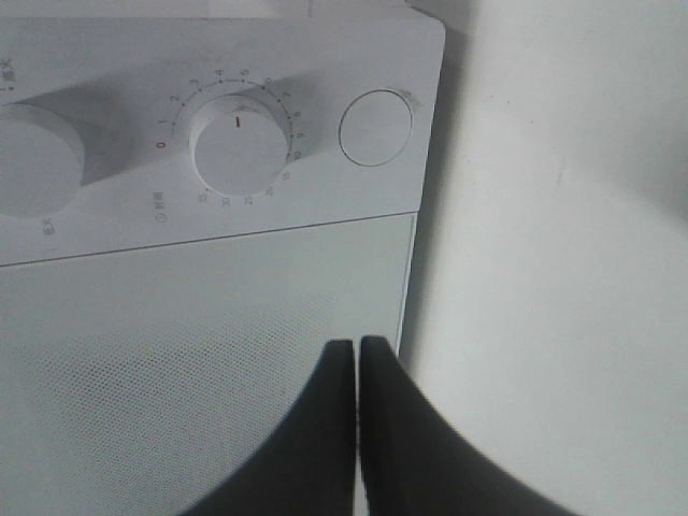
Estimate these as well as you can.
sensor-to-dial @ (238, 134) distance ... 8.0 inches
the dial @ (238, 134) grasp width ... 1.5 inches
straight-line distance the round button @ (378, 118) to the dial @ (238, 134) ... 2.6 inches
